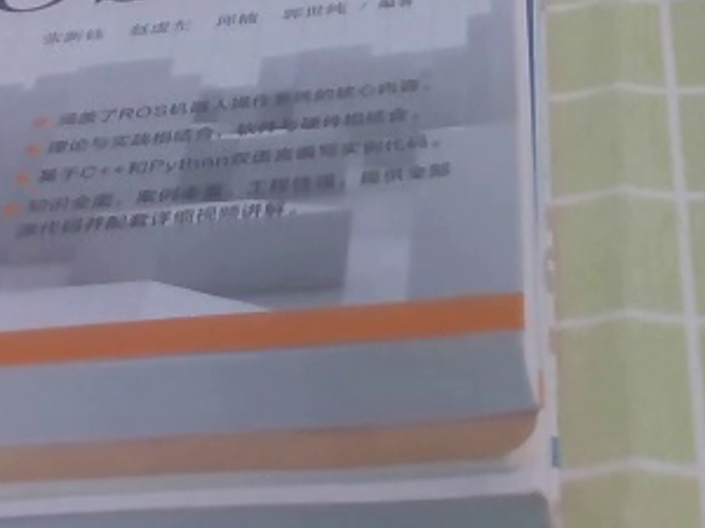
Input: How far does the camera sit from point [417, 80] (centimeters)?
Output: 26.0 centimeters from the camera.
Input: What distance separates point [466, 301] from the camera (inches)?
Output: I'd estimate 8.4 inches.
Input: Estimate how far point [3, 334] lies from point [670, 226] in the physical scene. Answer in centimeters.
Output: It's about 14.6 centimeters.
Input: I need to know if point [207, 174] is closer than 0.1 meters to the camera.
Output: no
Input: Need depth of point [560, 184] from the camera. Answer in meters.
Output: It's 0.320 meters away.
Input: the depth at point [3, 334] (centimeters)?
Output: It's 22.9 centimeters away.
